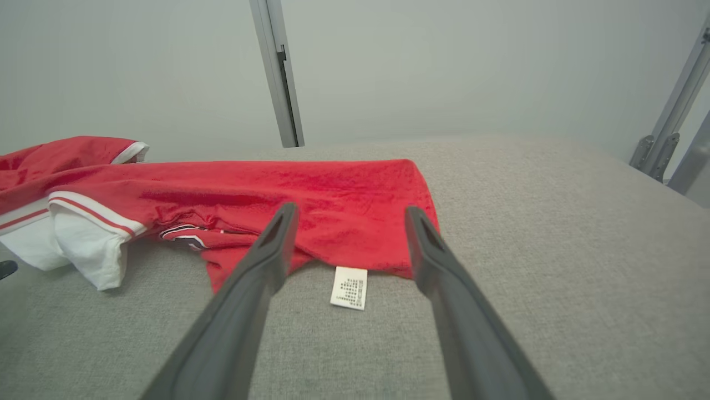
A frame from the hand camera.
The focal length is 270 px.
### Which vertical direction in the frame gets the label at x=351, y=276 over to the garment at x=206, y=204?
up

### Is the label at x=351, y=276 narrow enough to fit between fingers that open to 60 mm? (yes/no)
yes

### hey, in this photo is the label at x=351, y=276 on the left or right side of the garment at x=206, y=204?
right

